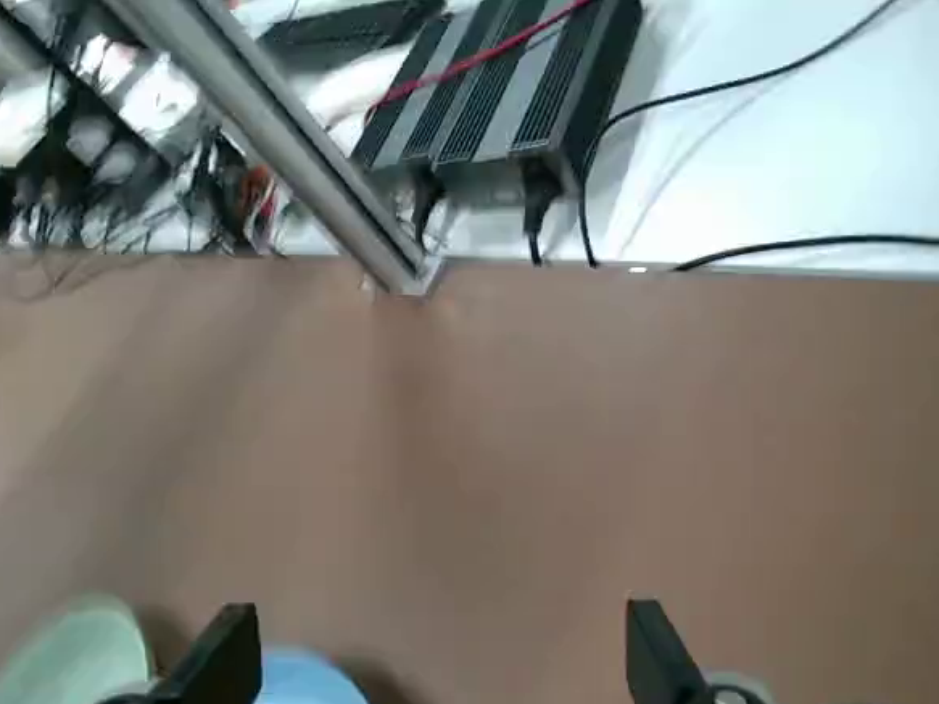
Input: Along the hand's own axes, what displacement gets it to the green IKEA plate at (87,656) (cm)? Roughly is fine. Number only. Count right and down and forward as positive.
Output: (-28, 18, 28)
